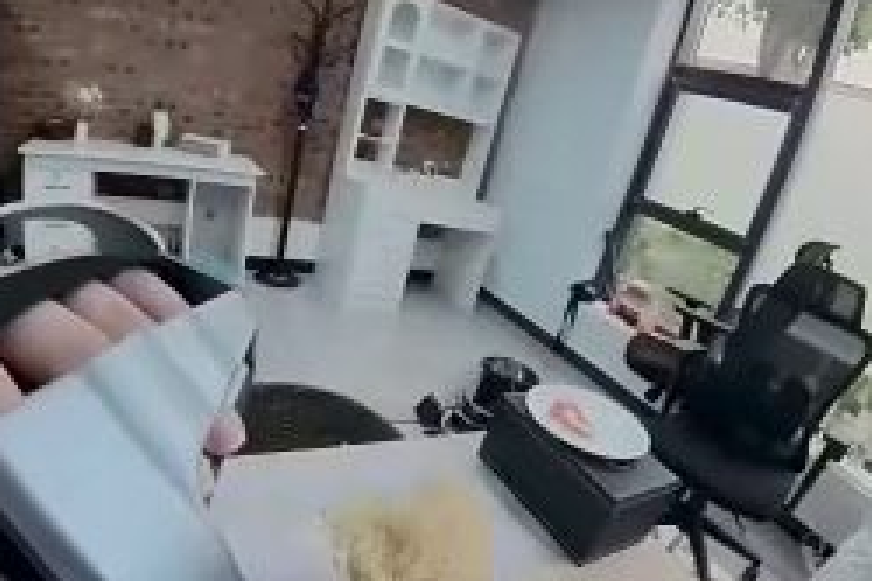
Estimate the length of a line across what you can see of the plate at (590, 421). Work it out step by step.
Actual span ≈ 15.6 cm
Edges: (530, 390), (649, 450)
Span in pixels = √((649 - 530)² + (450 - 390)²) = 133 px
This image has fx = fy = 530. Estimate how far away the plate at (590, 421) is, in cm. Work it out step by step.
Depth = focal length · actual span / span in pixels = 530 · 15.6 / 133 = 62.2 cm
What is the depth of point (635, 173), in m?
3.060
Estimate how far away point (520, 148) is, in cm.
358.5
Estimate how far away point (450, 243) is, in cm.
391.8
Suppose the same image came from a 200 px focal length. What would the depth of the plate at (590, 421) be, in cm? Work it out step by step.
Depth = focal length · actual span / span in pixels = 200 · 15.6 / 133 = 23.5 cm
